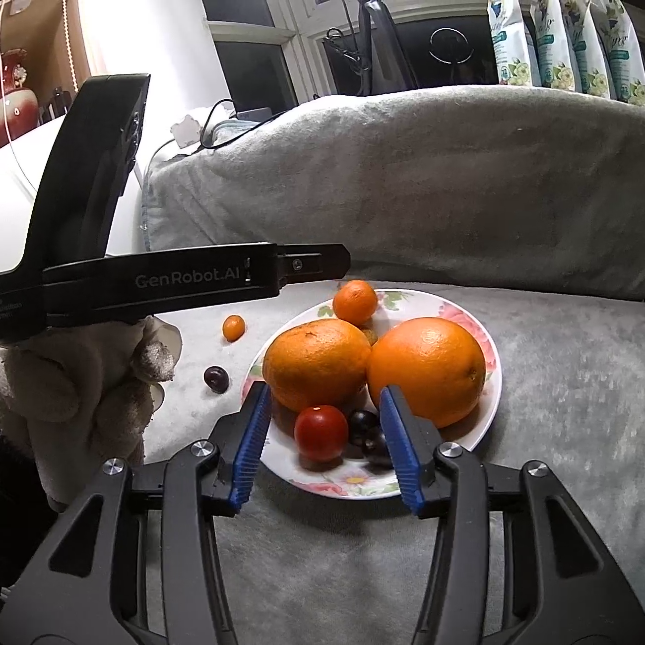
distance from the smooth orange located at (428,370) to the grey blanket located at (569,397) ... 0.127 metres
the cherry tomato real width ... 0.030 metres
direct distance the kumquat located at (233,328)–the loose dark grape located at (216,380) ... 0.074 metres
